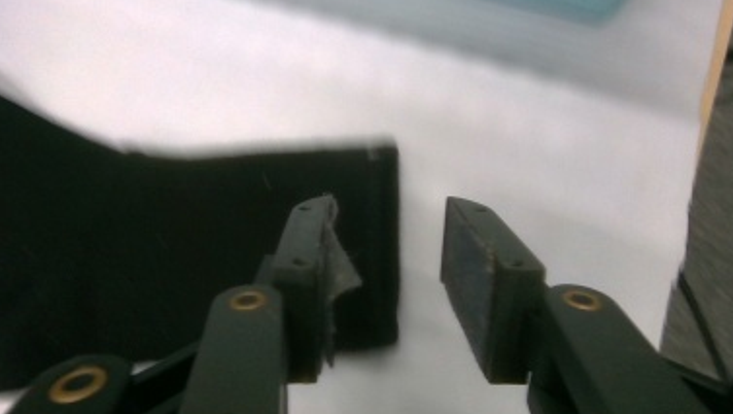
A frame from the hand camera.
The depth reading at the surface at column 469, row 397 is 129 mm.
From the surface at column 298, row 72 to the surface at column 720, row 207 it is 949 mm.
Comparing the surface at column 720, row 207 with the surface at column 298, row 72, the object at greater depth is the surface at column 720, row 207.
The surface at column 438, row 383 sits 129 mm from the camera.
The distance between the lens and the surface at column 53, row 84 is 173 mm.
